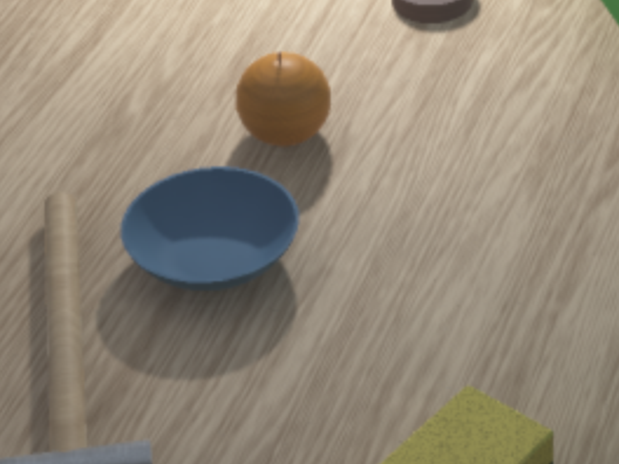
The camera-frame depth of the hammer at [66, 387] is 1.44 meters.
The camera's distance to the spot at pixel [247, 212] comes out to 1.59 meters.
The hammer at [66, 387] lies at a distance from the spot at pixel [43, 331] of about 0.09 meters.
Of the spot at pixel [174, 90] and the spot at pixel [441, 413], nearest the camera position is the spot at pixel [441, 413].
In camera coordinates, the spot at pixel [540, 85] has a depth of 1.71 meters.
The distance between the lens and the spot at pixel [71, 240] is 1.56 meters.
